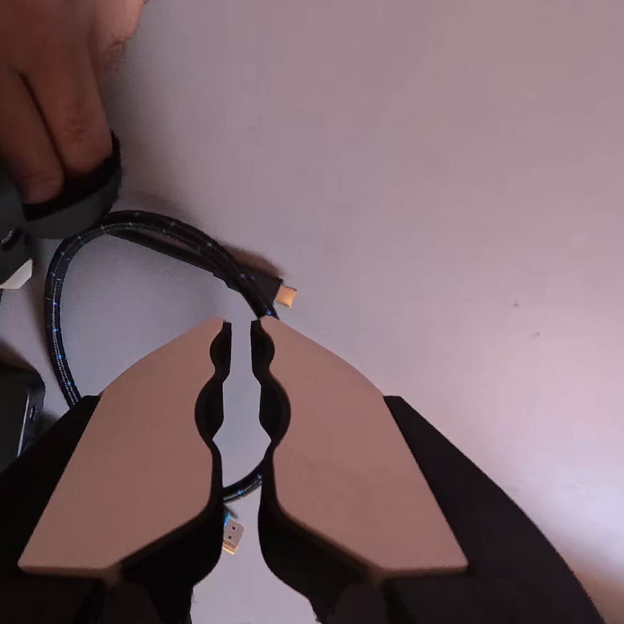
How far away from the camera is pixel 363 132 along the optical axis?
0.179 meters

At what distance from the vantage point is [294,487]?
0.073m

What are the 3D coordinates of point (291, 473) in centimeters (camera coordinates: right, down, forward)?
(-0.4, 2.8, 7.6)

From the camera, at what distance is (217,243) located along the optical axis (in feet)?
0.606

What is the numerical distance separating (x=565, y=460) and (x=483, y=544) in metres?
0.152

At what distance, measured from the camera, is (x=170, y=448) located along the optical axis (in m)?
0.077

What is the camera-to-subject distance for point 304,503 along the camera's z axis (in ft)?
0.232

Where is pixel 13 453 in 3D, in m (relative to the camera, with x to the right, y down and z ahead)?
(-0.143, 0.068, 0.191)

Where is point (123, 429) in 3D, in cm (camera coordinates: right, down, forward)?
(-3.6, 2.3, 8.0)

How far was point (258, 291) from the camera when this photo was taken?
17.5cm

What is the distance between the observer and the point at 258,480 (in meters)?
0.191

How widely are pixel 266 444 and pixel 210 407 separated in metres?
0.113

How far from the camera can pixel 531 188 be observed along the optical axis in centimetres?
18.0

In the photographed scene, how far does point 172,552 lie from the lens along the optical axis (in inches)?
2.43
